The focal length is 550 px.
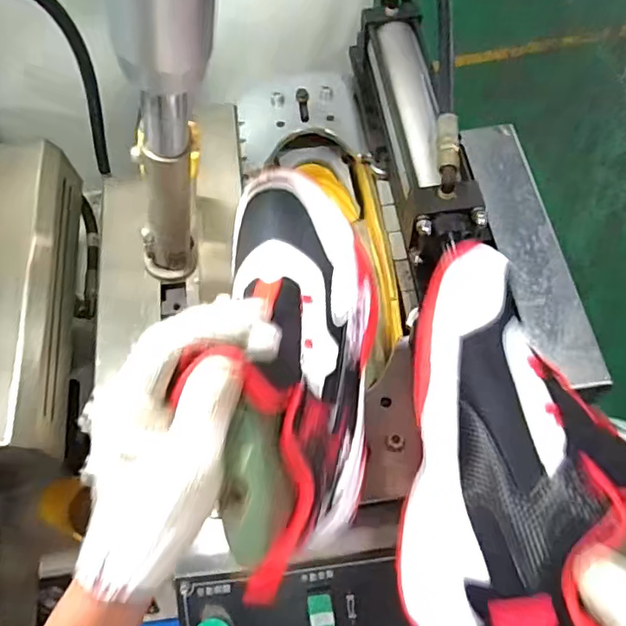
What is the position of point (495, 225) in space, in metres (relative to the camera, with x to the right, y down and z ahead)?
(0.216, -0.103, 0.645)

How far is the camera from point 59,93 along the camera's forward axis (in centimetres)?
82.0

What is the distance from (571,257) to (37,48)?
166.9 centimetres

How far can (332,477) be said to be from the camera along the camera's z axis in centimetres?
36.0

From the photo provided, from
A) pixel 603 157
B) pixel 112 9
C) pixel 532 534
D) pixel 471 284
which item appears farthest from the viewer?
pixel 603 157

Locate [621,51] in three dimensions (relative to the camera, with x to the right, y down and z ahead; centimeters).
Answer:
(119.4, -101.3, 212.0)

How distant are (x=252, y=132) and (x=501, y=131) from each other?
0.323 m

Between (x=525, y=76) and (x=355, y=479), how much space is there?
1828 millimetres

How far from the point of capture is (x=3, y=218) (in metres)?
0.586

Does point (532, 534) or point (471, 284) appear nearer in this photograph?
point (532, 534)

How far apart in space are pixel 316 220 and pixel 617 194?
173.2 cm

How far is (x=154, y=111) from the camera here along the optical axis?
1.160 feet

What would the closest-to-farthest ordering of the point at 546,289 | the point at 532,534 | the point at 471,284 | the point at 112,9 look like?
the point at 112,9 < the point at 532,534 < the point at 471,284 < the point at 546,289

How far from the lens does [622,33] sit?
85.15 inches

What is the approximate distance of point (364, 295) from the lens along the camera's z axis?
40.3 cm

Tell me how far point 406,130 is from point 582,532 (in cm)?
43.3

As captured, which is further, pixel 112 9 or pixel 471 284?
pixel 471 284

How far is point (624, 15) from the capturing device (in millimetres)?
2217

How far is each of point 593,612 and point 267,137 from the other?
605 mm

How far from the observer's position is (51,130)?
2.773ft

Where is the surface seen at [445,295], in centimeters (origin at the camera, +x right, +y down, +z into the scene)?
(9.2, -1.2, 38.0)

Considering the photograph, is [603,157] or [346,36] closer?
[346,36]

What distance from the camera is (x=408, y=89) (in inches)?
24.05
